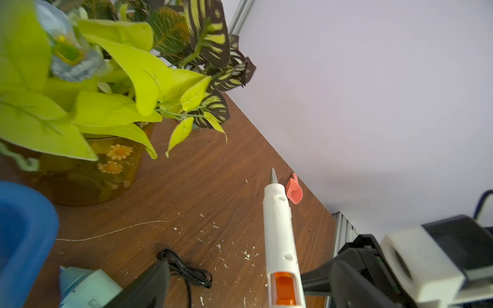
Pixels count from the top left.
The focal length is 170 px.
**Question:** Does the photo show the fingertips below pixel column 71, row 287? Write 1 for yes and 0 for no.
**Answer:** 0

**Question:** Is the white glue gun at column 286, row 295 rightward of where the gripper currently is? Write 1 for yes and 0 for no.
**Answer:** 1

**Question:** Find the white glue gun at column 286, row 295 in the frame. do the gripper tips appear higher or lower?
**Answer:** higher

